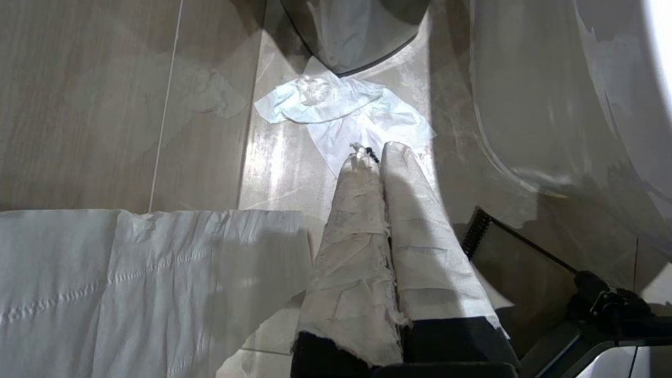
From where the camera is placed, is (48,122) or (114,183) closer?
(48,122)

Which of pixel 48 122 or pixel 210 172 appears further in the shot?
pixel 210 172

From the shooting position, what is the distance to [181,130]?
42.9 cm

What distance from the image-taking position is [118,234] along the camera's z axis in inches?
5.95

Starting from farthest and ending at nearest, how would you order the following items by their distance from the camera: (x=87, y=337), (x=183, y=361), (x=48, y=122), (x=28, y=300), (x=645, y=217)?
(x=645, y=217) → (x=48, y=122) → (x=183, y=361) → (x=87, y=337) → (x=28, y=300)

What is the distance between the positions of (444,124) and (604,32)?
0.403 metres

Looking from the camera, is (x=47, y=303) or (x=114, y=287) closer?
(x=47, y=303)

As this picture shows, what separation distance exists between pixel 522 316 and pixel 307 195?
1.245 feet

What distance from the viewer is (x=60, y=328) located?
0.125 metres

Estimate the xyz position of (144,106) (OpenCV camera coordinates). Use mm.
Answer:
(-161, -70, 354)

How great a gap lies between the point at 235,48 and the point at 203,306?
1.375ft

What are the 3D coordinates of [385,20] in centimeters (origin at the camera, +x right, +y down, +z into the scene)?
(6.2, -21.0, 51.8)

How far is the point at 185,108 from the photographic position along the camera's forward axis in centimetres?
43.3

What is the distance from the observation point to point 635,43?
0.239 meters

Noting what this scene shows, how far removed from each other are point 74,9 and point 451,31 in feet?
1.869

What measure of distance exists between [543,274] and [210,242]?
0.568 meters

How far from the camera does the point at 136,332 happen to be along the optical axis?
6.78 inches

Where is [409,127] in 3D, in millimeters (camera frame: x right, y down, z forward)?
(117, -99, 667)

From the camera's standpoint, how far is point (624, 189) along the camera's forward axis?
11.96 inches

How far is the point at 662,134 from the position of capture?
0.767 feet

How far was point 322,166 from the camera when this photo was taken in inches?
26.24

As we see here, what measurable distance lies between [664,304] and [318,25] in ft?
2.205

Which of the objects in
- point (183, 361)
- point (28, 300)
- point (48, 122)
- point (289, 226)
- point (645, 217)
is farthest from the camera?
point (289, 226)
